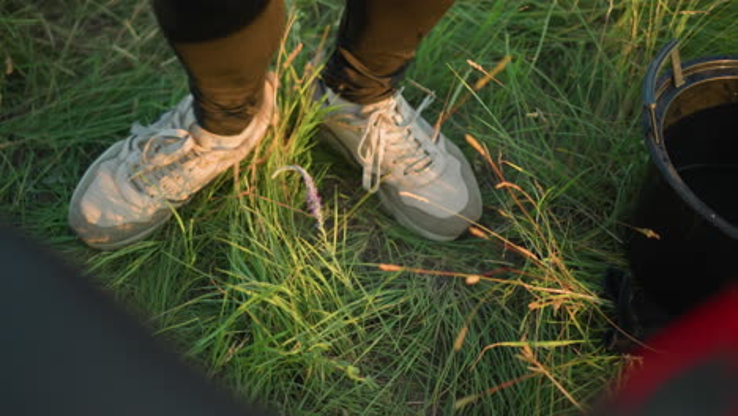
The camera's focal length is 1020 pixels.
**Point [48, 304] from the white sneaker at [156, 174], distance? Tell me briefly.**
Straight line: 53.4 cm.

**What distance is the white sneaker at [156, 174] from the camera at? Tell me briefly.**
Depth: 110.5 cm.

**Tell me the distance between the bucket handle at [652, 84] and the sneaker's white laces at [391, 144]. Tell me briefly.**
Best guess: 28.7 cm.

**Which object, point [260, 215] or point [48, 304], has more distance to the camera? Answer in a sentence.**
Point [260, 215] lies farther out.

